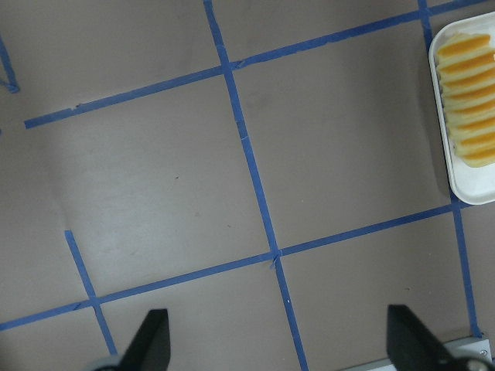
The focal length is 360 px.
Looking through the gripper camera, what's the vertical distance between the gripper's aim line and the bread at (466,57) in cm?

up 16.9

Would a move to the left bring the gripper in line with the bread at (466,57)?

no

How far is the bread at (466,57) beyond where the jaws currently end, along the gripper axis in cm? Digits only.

24.5

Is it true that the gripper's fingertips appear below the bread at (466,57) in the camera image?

yes

